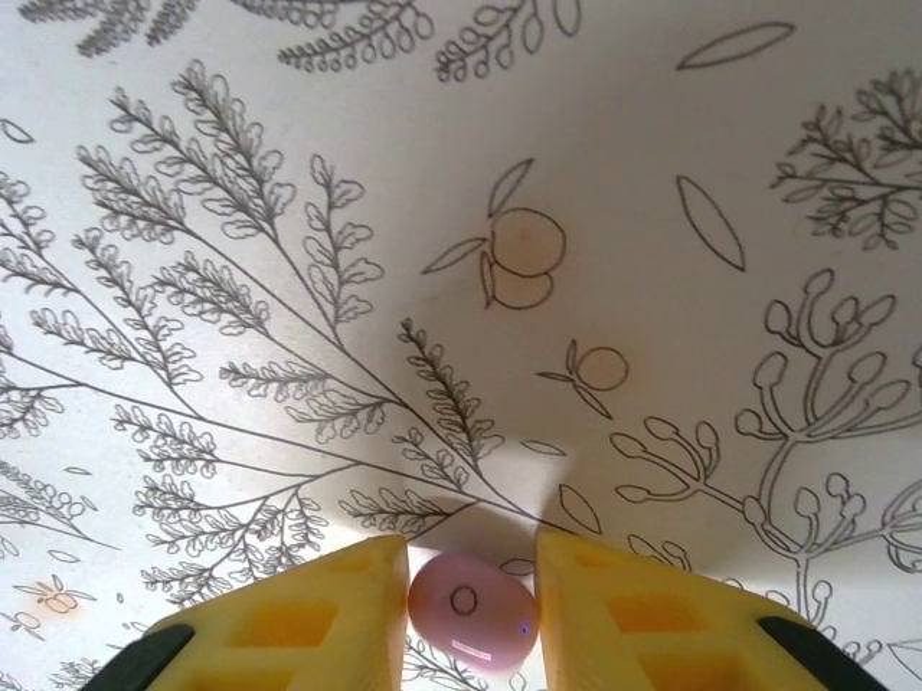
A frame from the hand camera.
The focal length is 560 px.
Q: From this vantage point, how far off is the small magenta-pink bean-shaped earbud seen at <471, 611>? A rough figure will do. Reply in plain English.
A: It's about 9 centimetres away.
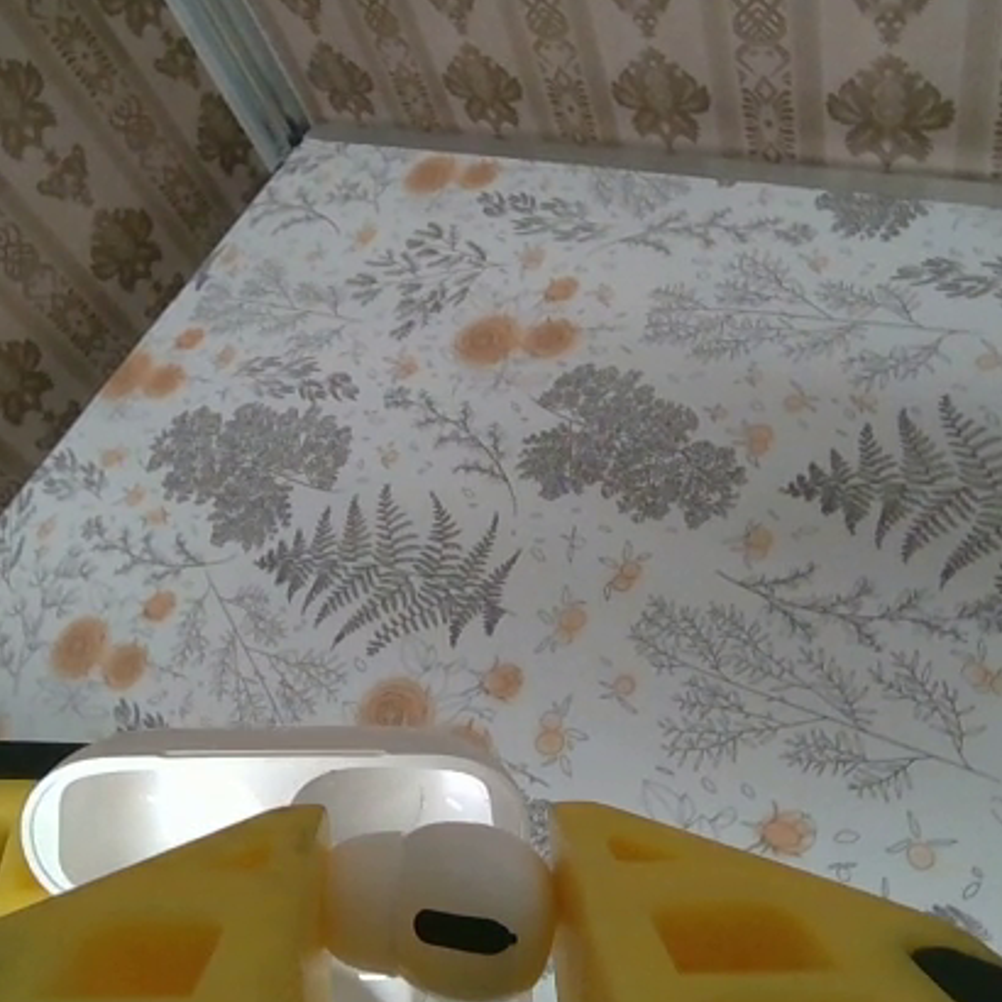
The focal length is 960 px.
Q: From this vantage point, how far off is the charging case seen at <140, 793>? A rough figure will do. Reply in plain English.
A: It's about 11 centimetres away.
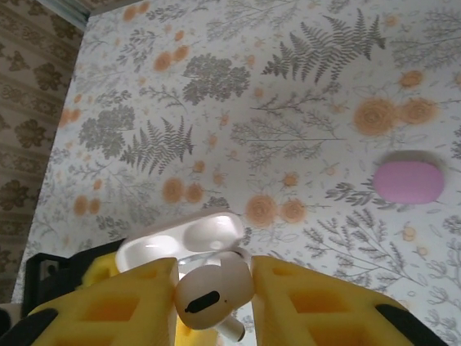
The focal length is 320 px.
Q: From this vantage point, how far off is the white earbud seen at <211, 292>? A rough figure will do. Reply in plain English.
A: It's about 8 centimetres away.
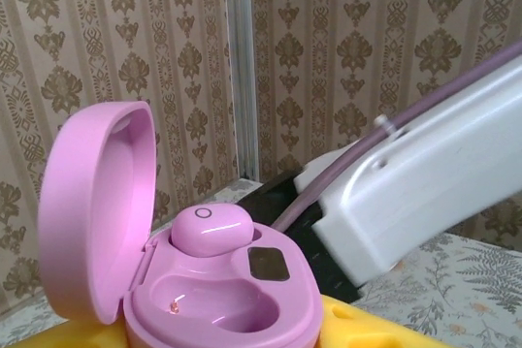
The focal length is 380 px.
Q: From this vantage point, how far off is the pink charging case seen at <248, 303>? A rough figure will do. Reply in plain English.
A: It's about 8 centimetres away.
